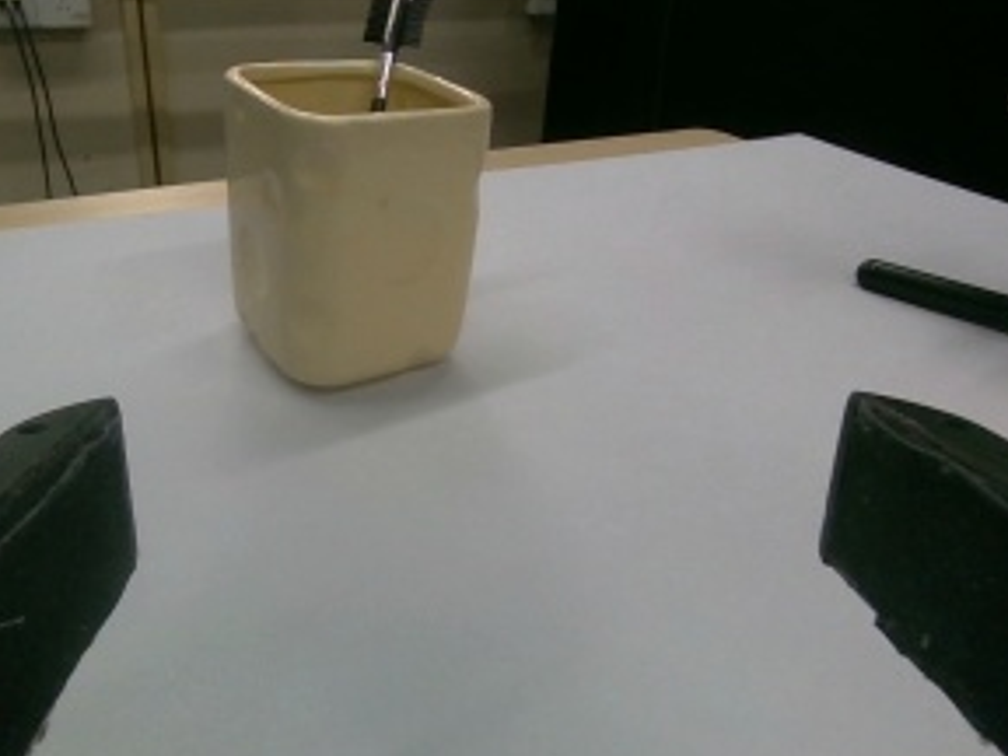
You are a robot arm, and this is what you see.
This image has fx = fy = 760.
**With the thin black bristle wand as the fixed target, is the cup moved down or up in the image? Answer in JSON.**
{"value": "up"}

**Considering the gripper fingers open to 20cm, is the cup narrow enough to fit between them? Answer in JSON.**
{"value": true}

